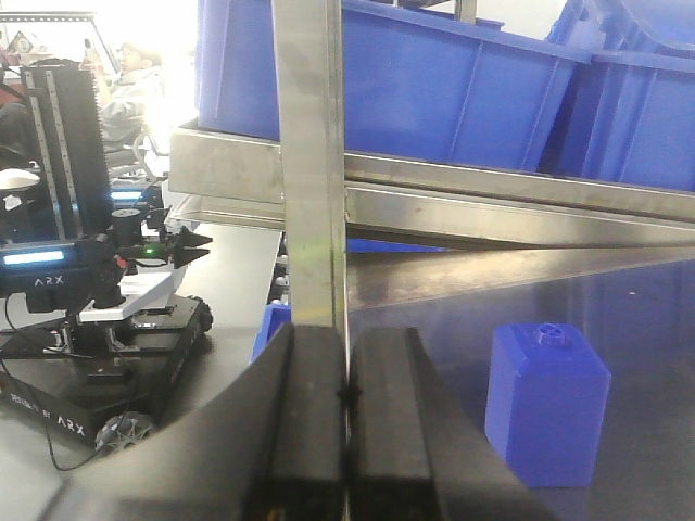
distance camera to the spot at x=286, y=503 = 2.8 inches.
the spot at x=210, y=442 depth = 2.8 inches.
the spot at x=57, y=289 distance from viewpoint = 45.6 inches.
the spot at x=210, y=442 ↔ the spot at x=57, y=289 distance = 48.5 inches.
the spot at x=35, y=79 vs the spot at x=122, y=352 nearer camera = The spot at x=35, y=79.
